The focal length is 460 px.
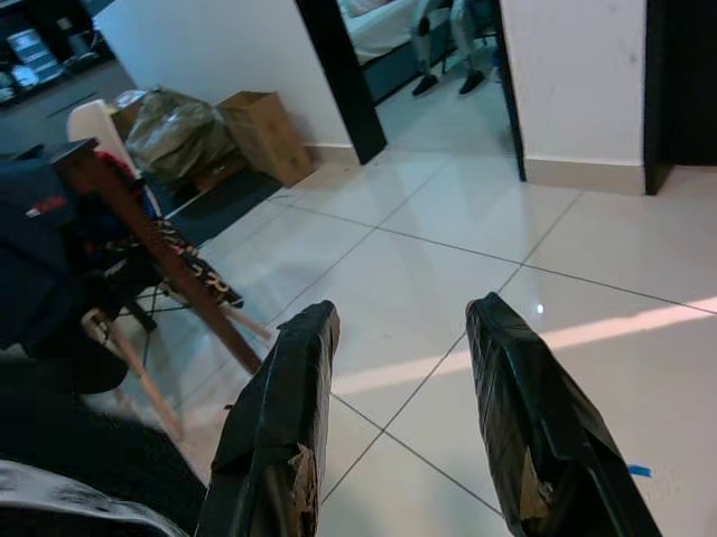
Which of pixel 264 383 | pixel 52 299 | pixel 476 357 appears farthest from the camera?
pixel 52 299

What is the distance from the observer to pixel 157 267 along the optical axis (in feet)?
3.31

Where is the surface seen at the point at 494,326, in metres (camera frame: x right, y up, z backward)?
(0.027, -0.012, -0.090)

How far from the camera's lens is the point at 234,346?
1.16 m

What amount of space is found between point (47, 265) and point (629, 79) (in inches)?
49.90

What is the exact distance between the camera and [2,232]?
75.0 centimetres

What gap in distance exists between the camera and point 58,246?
0.81m

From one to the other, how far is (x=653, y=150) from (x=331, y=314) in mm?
1277

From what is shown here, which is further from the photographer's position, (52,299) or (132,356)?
(132,356)

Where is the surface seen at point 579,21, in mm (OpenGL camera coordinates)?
(504, 558, -1036)

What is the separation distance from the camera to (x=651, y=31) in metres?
0.95

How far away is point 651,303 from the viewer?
0.95m

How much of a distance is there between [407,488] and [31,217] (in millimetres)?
825

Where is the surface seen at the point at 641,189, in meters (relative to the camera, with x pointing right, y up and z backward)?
(0.739, 0.198, -1.188)

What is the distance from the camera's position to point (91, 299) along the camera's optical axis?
3.005ft

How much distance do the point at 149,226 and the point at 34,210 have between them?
212 millimetres

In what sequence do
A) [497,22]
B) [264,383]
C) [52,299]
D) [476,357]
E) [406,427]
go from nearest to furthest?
1. [264,383]
2. [476,357]
3. [52,299]
4. [406,427]
5. [497,22]

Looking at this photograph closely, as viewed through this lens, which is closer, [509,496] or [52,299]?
[509,496]

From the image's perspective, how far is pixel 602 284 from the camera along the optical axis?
102.8 centimetres

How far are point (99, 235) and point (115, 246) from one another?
4.5 cm

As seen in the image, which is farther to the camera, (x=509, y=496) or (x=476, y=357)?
(x=476, y=357)

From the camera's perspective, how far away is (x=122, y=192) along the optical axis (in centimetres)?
90.5

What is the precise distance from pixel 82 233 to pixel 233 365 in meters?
0.53
